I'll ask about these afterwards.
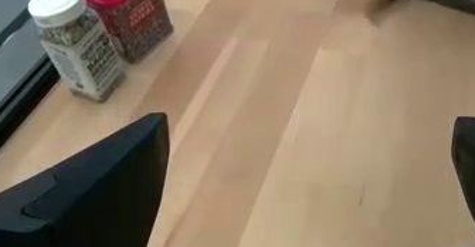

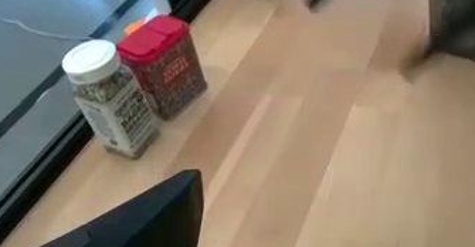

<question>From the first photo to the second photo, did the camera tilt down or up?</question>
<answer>up</answer>
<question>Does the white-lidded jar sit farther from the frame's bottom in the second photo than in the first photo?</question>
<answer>no</answer>
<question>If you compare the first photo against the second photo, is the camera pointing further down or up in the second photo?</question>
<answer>up</answer>
